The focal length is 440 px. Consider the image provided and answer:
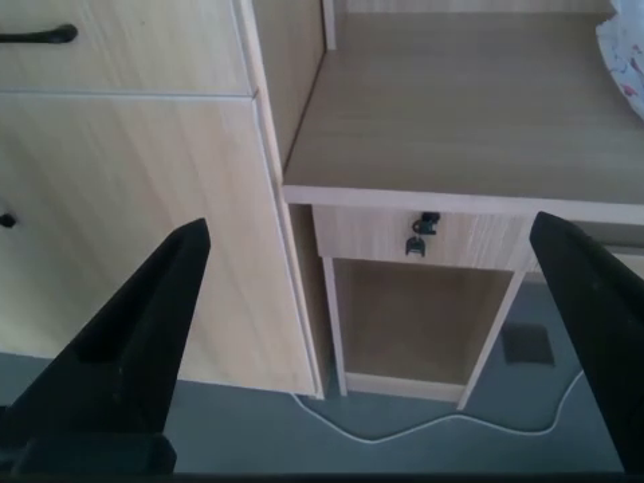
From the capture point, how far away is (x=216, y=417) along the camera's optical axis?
965 mm

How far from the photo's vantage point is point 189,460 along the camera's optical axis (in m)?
0.914

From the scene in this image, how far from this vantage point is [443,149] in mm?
509

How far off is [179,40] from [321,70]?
291 millimetres

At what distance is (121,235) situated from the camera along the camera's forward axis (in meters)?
0.593

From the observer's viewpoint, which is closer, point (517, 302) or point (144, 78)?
point (144, 78)

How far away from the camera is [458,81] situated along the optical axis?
596 millimetres

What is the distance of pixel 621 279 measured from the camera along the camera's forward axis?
9.7 centimetres

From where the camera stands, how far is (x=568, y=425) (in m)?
0.923

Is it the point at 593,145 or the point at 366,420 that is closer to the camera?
the point at 593,145

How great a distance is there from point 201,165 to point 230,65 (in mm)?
127

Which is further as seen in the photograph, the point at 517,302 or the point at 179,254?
the point at 517,302

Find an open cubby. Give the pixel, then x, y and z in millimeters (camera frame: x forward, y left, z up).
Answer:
(415, 329), at (951, -204, -190)

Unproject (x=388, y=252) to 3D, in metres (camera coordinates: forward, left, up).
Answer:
(0.558, -0.085, -0.015)

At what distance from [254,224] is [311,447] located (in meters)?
0.598

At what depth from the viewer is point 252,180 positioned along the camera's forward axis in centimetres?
48.4

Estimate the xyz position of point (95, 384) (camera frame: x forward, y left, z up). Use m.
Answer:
(0.077, 0.039, -0.025)

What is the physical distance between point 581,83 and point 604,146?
0.424 ft
